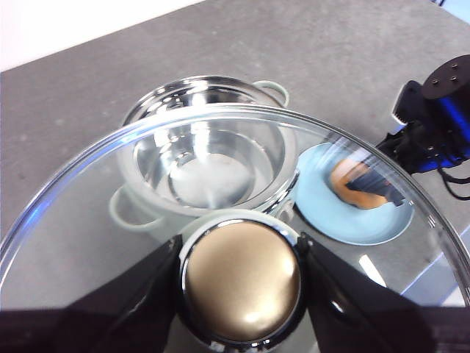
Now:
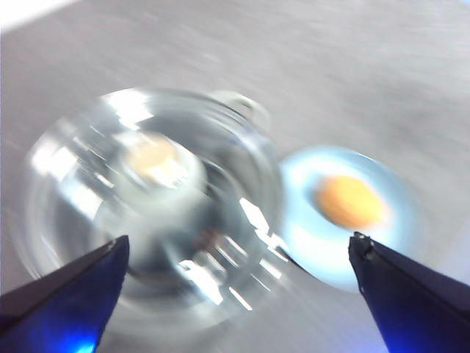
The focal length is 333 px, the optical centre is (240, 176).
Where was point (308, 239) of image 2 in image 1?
[316, 206]
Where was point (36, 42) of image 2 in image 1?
[125, 43]
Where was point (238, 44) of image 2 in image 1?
[279, 57]
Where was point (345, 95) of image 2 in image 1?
[365, 104]
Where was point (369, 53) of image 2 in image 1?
[392, 73]
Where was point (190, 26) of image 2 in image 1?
[243, 41]
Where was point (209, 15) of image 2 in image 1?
[259, 34]
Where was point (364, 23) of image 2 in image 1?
[391, 50]
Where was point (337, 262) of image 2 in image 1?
[337, 227]
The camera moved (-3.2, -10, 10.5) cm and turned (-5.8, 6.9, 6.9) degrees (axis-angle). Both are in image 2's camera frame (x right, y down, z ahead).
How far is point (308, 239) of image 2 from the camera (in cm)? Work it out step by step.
In image 1: (316, 206)
Lens distortion: small
Corrected for the turn = (316, 206) rotated by (5.8, -6.9, -6.9) degrees = (276, 165)
Shift in y = 165 - 239 = -74 px
Pixels from centre = 165 - 176 = -11 px
Depth = (focal length · move down - pixels from centre · move ahead) / shift = (333 · (-10) - (-11) · 10.5) / (-74) = (-3330 - (-115.5)) / (-74) = -3214.5 / (-74) = 43.4 cm
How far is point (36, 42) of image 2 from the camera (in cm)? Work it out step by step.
In image 1: (125, 43)
Lens distortion: small
Corrected for the turn = (125, 43) rotated by (5.8, -6.9, -6.9) degrees = (52, 13)
Shift in y = 13 - 42 = -29 px
Pixels from centre = 13 - 176 = -163 px
Depth = (focal length · move down - pixels from centre · move ahead) / shift = (333 · (-10) - (-163) · 10.5) / (-29) = (-3330 - (-1711.5)) / (-29) = -1618.5 / (-29) = 55.8 cm
